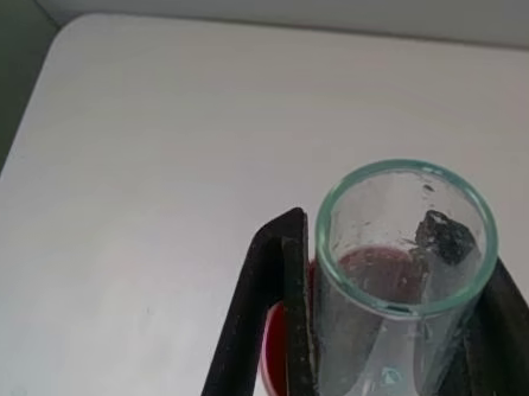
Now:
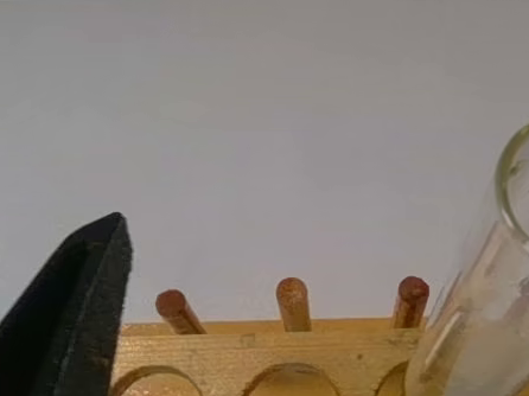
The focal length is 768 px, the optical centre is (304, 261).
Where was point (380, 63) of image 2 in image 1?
out of view
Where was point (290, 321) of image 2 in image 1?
out of view
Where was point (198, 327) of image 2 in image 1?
out of view
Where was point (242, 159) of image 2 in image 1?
out of view
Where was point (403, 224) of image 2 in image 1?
out of view
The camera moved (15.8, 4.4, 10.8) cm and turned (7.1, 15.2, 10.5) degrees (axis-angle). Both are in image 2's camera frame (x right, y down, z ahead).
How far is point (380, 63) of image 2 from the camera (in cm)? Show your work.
Same point in image 1: out of view, so can't triangulate
Depth by eye ≈ 31.6 cm
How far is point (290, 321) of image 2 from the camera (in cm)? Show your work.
Same point in image 1: out of view, so can't triangulate
Depth by eye ≈ 19.3 cm
